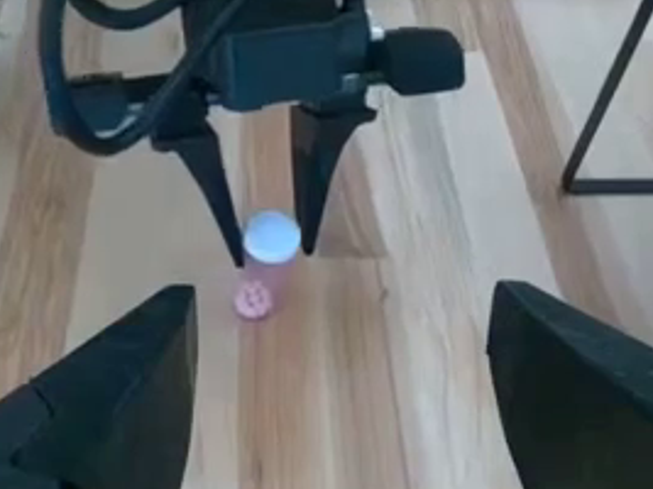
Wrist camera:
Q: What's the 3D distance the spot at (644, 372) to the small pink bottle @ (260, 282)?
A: ~32.3 centimetres
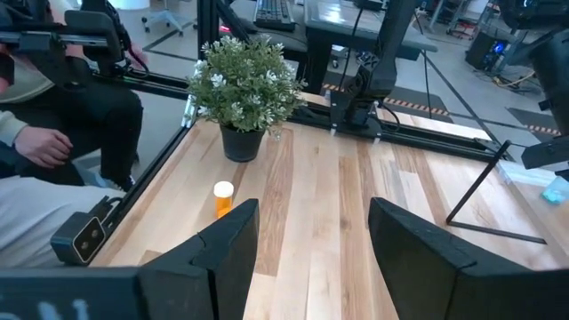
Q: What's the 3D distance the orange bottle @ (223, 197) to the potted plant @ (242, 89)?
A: ~16.7 centimetres
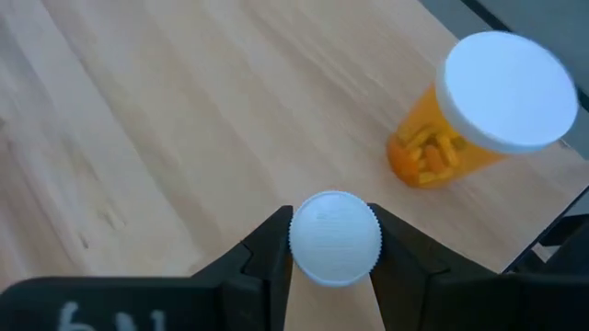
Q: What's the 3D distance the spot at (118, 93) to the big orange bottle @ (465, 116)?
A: ~16.5 centimetres
